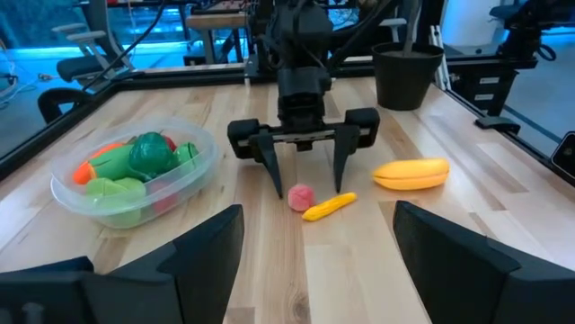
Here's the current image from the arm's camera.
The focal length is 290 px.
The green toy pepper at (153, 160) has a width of 47mm.
